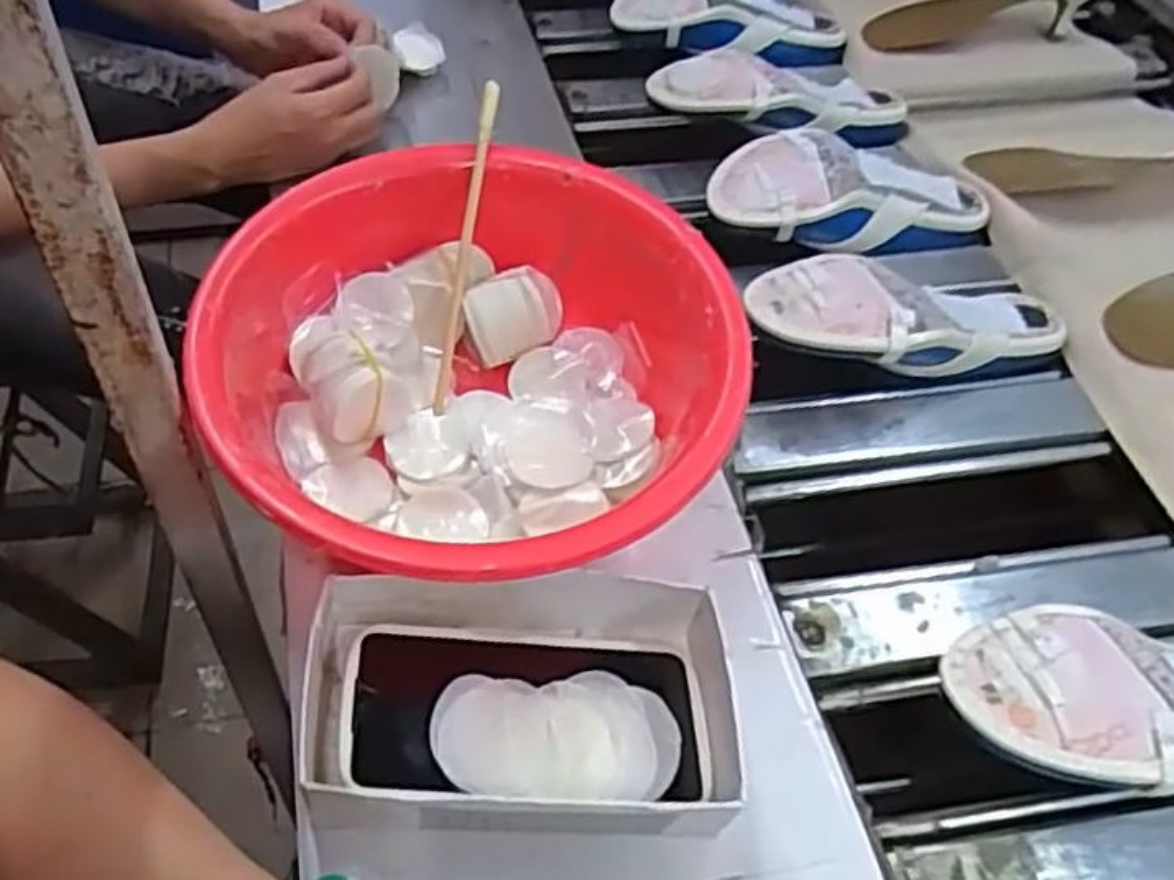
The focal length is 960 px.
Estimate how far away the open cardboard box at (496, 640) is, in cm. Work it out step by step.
Edge pixels: (300, 701), (736, 701)
Real size ≈ 20.3 cm
Size in the image = 736 − 300 = 436 px
Distance from the camera = focal length × real size / size in the image = 960 × 20.3 / 436 = 44.7 cm
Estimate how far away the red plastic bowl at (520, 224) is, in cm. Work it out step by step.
Edge pixels: (179, 364), (754, 364)
Real size ≈ 31.9 cm
Size in the image = 754 − 179 = 575 px
Distance from the camera = focal length × real size / size in the image = 960 × 31.9 / 575 = 53.3 cm
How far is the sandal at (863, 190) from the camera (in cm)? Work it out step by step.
Edge pixels: (717, 165), (983, 231)
Real size ≈ 21.2 cm
Size in the image = √((983 − 717)² + (231 − 165)²) = 274 px
Distance from the camera = focal length × real size / size in the image = 960 × 21.2 / 274 = 74.3 cm
